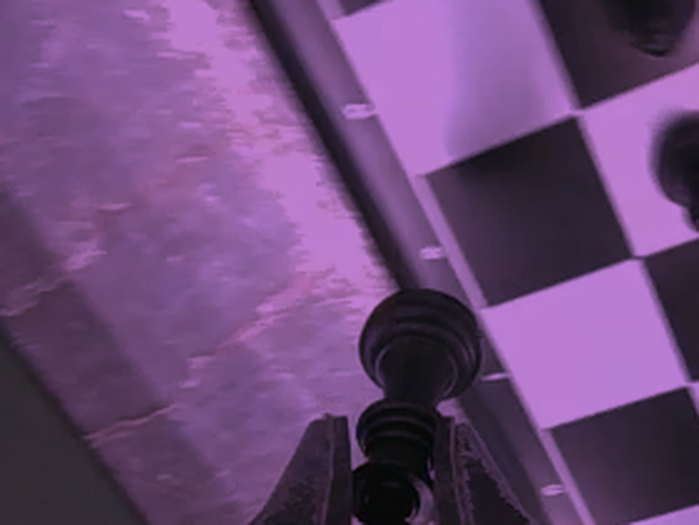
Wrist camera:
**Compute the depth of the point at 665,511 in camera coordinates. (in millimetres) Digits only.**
230

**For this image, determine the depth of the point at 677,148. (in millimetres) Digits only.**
185

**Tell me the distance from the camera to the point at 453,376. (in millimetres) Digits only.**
164

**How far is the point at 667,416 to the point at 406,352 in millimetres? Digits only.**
80

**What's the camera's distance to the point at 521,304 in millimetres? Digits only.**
211

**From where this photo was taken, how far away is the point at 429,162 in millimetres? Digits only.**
200

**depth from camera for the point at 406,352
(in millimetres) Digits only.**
165

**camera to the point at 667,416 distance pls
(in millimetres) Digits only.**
218

